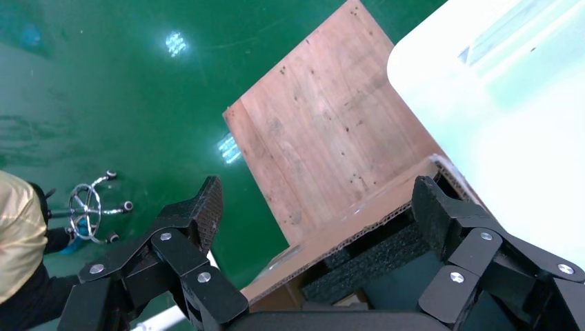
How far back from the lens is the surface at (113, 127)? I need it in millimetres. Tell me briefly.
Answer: Looks like 1304 millimeters.
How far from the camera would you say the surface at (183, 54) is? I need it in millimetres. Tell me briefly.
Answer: The surface at (183, 54) sits about 1154 millimeters away.
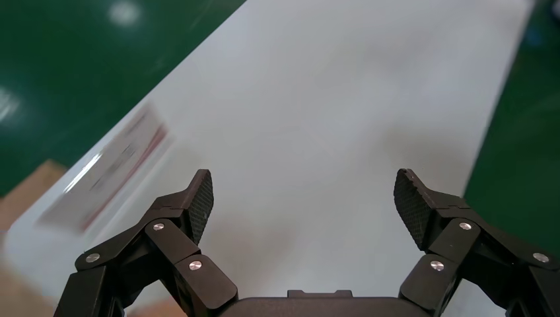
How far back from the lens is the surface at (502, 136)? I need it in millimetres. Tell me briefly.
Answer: Looks like 623 millimeters.
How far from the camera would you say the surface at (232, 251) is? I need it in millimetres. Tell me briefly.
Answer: The surface at (232, 251) sits about 445 millimeters away.
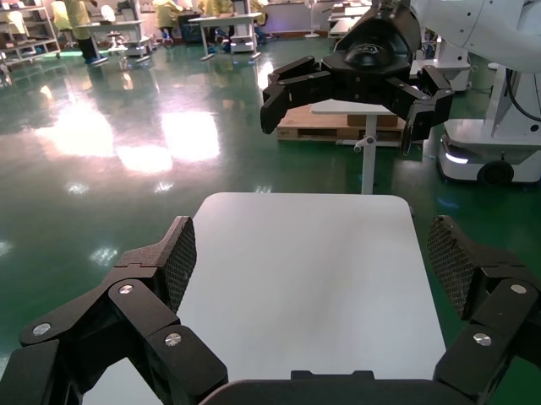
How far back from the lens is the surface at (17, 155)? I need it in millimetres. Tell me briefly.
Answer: Looks like 3379 millimeters.
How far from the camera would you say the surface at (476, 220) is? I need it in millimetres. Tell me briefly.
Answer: The surface at (476, 220) sits about 1976 millimeters away.
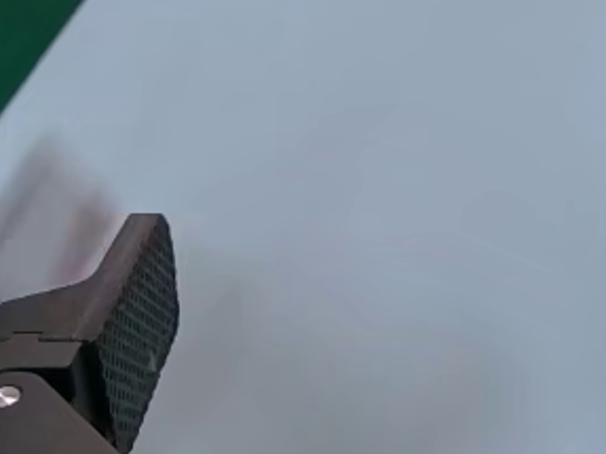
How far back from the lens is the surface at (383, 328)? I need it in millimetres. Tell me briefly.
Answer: Looks like 433 millimeters.
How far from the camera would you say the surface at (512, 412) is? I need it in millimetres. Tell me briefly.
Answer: The surface at (512, 412) sits about 424 millimeters away.
